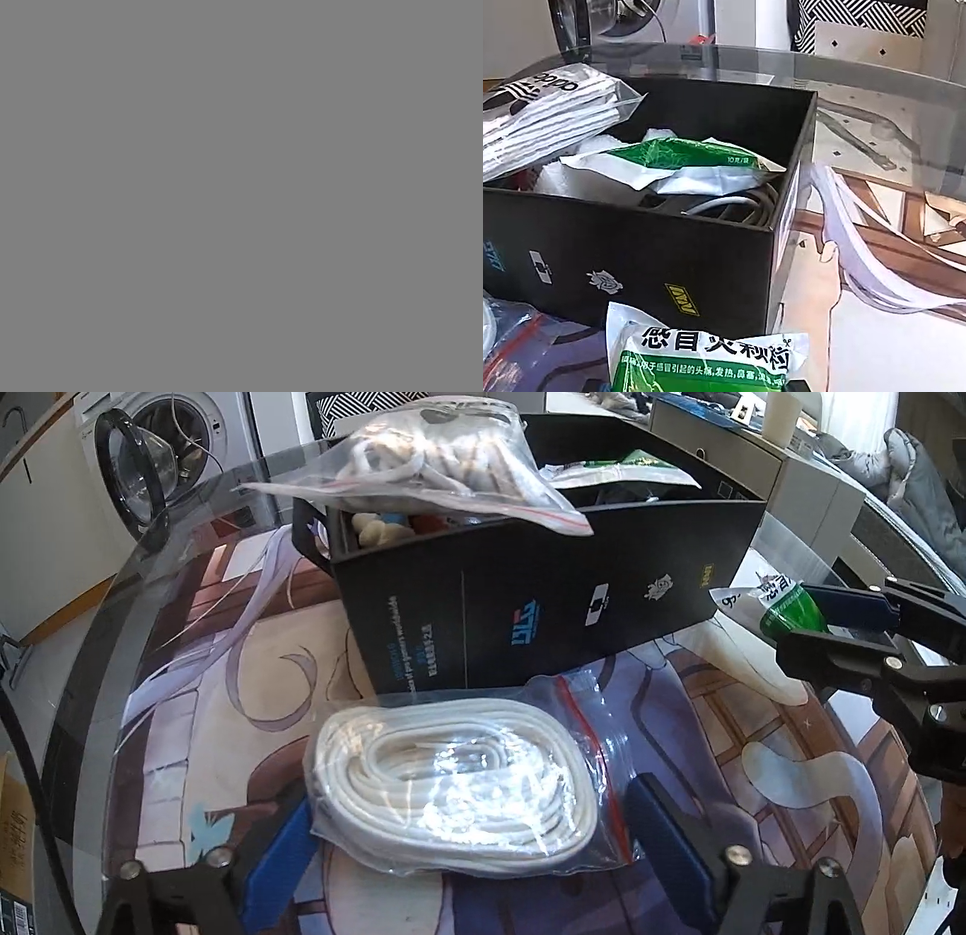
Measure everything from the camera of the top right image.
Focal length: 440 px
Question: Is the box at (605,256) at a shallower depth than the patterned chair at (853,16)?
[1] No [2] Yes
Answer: 2

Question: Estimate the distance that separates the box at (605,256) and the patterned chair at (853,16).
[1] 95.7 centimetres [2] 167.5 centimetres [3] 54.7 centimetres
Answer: 2

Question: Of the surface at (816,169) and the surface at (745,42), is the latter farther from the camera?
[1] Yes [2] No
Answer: 1

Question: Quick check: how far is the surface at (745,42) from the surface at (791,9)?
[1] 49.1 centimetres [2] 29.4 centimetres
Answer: 1

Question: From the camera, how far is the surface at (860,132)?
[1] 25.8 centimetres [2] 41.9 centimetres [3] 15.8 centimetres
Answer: 2

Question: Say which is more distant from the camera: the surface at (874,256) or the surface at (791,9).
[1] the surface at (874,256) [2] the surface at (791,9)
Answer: 2

